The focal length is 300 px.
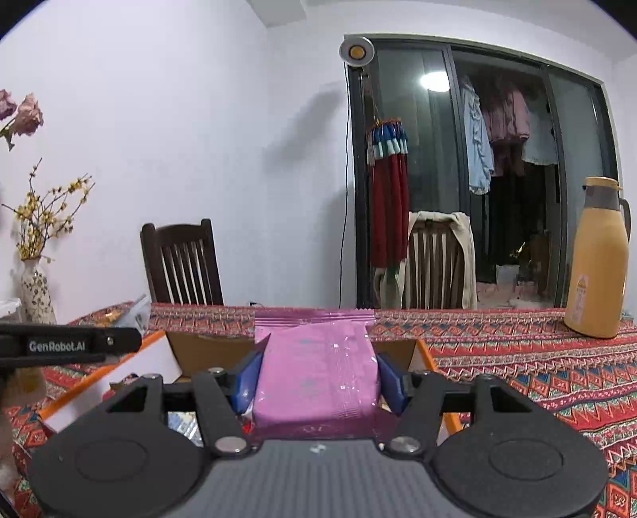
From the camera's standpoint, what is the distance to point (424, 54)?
157.8cm

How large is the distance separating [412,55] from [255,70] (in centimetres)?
114.4

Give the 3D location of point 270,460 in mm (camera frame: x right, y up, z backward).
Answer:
(-10, -34, -51)

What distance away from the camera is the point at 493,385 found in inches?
3.05

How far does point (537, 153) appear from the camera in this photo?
203.7cm

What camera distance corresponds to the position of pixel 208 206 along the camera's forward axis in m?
1.242

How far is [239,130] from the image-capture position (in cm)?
144.6

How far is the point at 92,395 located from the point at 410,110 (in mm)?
2226

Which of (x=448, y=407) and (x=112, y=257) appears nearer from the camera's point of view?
(x=448, y=407)

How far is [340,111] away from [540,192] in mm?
2889

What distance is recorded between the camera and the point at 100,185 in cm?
63.9

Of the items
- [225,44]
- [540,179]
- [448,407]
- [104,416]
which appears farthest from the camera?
[540,179]

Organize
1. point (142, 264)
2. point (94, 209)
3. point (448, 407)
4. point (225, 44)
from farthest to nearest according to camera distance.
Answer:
point (225, 44), point (142, 264), point (94, 209), point (448, 407)

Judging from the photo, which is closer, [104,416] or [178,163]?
[104,416]

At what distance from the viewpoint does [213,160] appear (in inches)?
48.83

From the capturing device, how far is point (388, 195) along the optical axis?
1399mm

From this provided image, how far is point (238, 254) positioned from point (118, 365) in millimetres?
1337

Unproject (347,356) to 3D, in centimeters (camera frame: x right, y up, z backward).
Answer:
(1.2, -3.0, -12.8)

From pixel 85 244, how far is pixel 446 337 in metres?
0.884

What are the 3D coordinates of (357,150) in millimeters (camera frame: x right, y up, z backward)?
(229, 826, -1633)

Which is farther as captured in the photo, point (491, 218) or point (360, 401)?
point (491, 218)

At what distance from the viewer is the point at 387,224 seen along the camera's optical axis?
144.0 cm

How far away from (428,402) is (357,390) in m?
0.040
